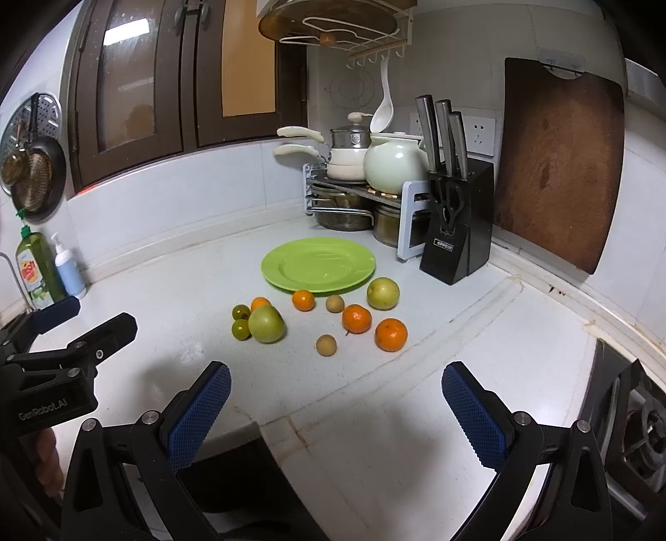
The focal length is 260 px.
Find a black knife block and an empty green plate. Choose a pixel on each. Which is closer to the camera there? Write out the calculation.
Black knife block: pixel (456, 233), depth ≈ 41.5 cm
Empty green plate: pixel (319, 264), depth ≈ 51.4 cm
Comparison: 41.5 < 51.4
Answer: black knife block
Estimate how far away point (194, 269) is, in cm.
52.1
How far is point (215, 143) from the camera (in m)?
0.602
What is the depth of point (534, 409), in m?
0.219
